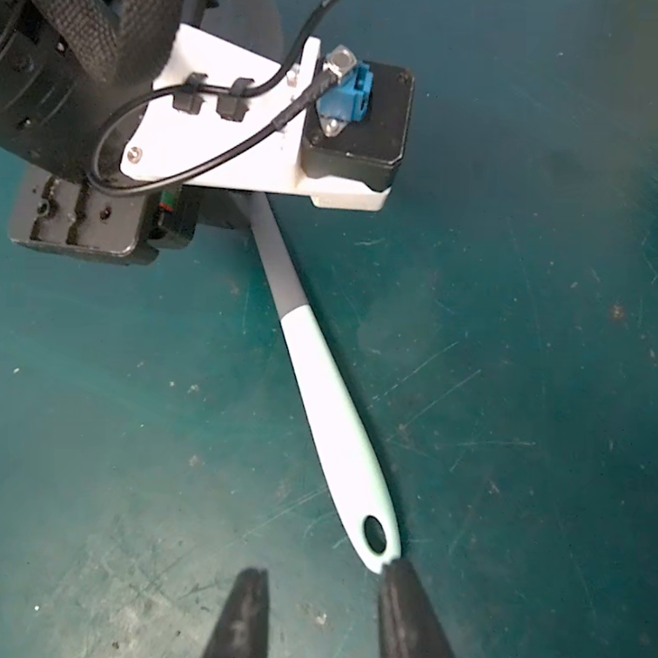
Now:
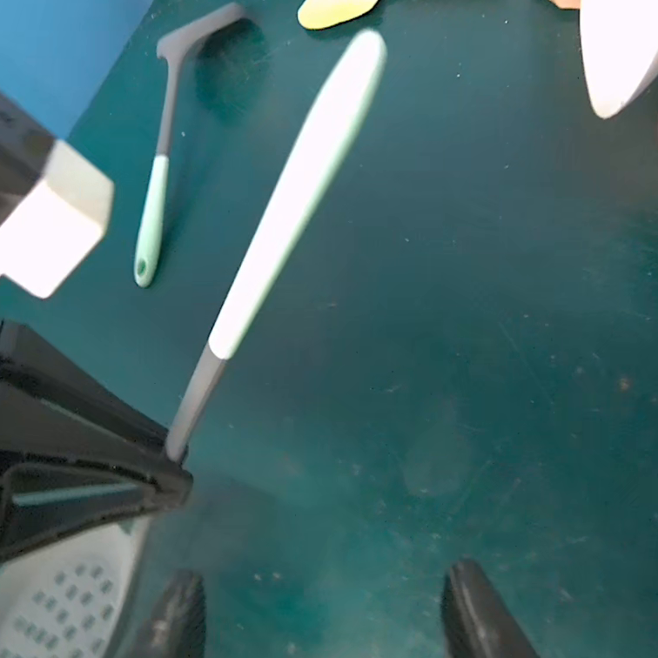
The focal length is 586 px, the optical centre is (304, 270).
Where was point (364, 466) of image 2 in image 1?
[318, 309]
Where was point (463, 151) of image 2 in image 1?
[519, 21]
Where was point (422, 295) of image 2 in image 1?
[430, 157]
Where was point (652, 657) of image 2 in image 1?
[562, 567]
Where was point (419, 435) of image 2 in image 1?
[387, 297]
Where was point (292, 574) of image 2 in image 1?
[212, 393]
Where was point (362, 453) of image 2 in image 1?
[319, 297]
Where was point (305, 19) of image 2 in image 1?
out of view
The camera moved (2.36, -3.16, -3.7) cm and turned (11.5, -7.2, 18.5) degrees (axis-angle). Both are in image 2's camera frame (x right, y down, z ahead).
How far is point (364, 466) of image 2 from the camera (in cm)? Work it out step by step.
Same point in image 1: (318, 309)
Lens distortion: small, but non-square pixels can throw off triangulation
Depth ≈ 30.3 cm
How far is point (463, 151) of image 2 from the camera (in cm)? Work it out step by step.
Same point in image 1: (519, 21)
Lens distortion: small, but non-square pixels can throw off triangulation
Depth ≈ 37.1 cm
